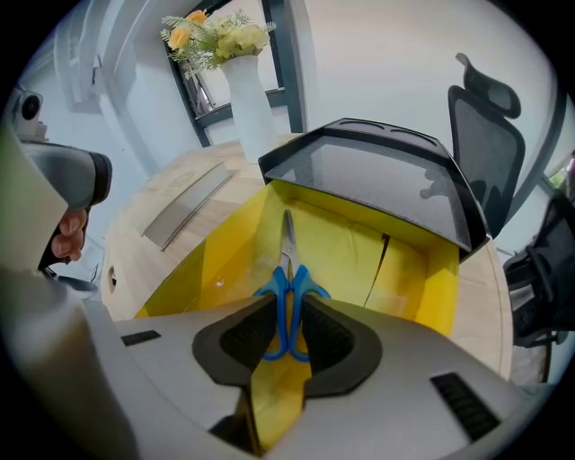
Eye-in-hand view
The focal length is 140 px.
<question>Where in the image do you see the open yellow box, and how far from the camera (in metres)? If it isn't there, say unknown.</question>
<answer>column 216, row 261, 0.132 meters</answer>
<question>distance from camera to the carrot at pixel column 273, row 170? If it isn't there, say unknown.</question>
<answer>unknown</answer>
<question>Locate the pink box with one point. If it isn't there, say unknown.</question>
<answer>unknown</answer>
